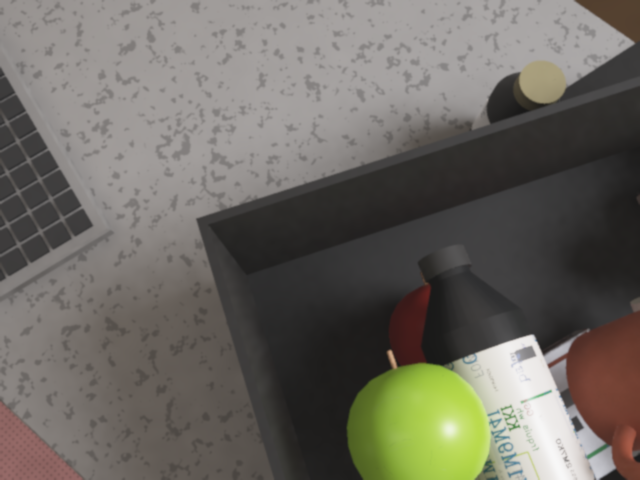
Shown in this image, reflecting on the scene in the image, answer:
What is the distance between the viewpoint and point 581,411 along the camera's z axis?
35.9cm

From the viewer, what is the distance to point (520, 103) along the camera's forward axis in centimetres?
41.5

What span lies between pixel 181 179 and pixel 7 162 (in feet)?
0.45

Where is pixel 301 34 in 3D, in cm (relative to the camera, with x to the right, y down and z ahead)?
(-1.6, -17.6, 53.9)

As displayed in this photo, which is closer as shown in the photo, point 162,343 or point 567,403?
point 567,403

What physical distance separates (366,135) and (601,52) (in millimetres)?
214

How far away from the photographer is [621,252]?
49.2cm

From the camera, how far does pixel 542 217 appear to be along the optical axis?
499 millimetres

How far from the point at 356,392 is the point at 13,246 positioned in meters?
0.29

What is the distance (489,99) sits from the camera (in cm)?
44.5

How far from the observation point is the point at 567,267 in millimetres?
490

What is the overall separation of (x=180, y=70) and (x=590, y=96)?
33.3 cm

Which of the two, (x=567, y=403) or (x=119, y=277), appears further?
(x=119, y=277)

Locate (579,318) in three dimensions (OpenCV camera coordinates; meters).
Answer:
(0.199, 0.060, 0.481)

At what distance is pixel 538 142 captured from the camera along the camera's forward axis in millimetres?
389

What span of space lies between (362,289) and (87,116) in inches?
10.61

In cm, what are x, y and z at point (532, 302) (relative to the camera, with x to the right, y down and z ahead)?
(16.4, 4.8, 48.4)

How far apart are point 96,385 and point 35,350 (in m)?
0.06

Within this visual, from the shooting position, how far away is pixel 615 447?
0.33 meters

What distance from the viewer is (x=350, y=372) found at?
0.47 metres

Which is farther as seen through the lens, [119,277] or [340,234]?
[119,277]
